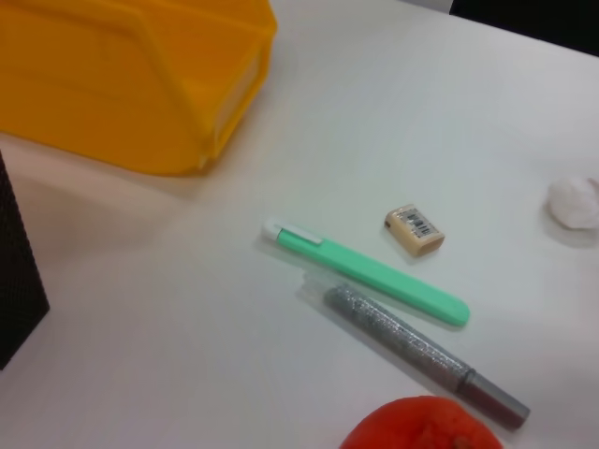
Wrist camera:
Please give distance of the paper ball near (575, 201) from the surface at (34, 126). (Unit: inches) 13.9
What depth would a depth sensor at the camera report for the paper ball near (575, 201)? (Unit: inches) 15.0
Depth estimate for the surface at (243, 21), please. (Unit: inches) 15.9
